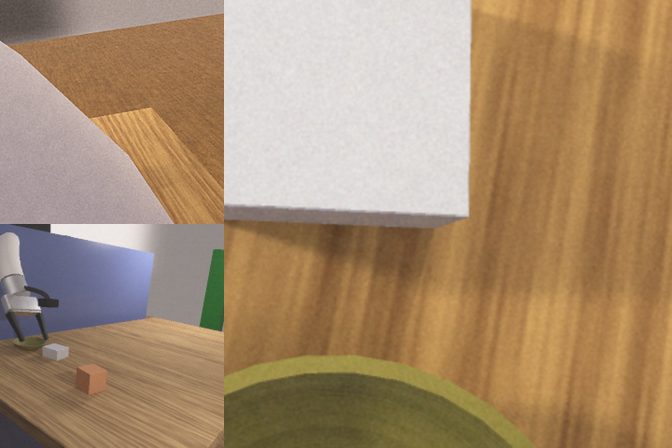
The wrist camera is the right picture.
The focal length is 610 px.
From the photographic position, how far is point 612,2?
156 mm

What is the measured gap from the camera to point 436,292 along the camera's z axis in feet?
0.457

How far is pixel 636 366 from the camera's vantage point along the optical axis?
14.9cm

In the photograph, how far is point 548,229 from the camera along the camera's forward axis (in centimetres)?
14.7

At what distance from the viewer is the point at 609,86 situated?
0.154 metres

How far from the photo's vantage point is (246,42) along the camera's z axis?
4.13 inches

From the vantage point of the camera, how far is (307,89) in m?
0.107

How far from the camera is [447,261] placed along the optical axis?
0.140 m

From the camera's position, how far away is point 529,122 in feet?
0.485
